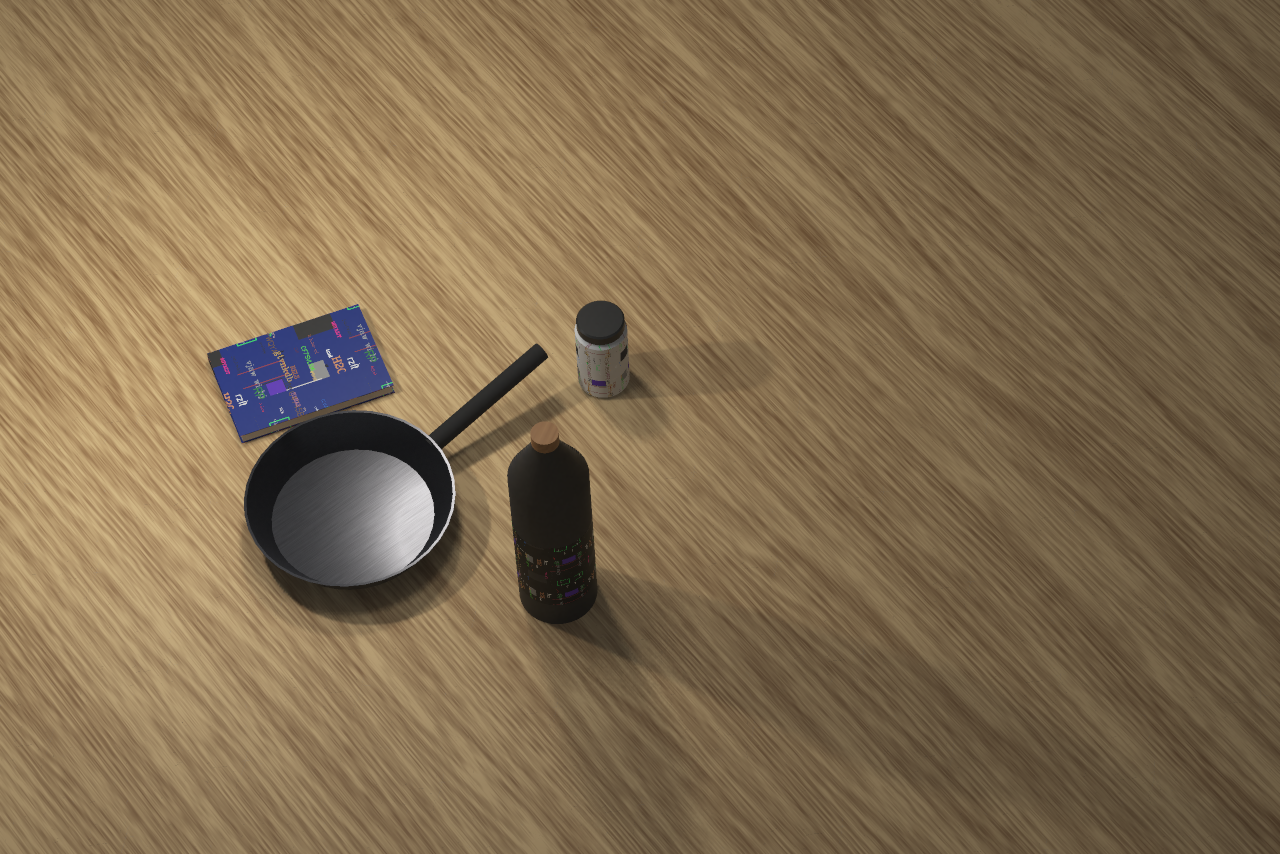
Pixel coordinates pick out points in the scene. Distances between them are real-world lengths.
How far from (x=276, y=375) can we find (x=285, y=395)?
31 millimetres

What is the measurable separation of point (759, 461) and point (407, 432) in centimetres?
40.6

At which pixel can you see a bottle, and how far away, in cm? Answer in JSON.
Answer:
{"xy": [552, 528], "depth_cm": 378.1}

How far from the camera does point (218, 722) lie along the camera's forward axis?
3881mm

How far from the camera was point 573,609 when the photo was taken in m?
3.92

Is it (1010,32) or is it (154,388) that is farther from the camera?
(1010,32)

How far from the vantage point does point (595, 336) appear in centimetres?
401.9

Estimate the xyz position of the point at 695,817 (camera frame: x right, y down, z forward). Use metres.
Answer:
(0.060, 0.420, 3.796)

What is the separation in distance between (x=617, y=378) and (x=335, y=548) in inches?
15.08

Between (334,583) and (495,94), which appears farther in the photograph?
(495,94)

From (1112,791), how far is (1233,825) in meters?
0.13

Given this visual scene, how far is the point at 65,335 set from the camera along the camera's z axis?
4.19 meters

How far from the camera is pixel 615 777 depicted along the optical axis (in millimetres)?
3827

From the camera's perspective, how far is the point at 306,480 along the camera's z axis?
4.06 m

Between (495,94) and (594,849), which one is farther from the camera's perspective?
(495,94)

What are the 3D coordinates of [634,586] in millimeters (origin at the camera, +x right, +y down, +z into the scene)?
(-6, 179, 3966)

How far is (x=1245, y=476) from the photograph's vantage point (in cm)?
402.8

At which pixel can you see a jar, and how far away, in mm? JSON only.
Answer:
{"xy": [602, 349], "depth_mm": 4033}

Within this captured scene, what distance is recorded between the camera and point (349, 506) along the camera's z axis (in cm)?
403.4
